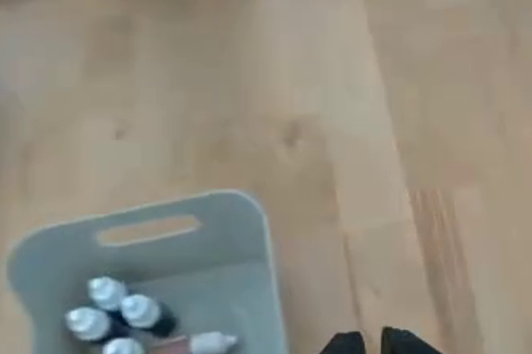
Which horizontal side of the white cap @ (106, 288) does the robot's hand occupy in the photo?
right

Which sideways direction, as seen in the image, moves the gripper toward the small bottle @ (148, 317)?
left

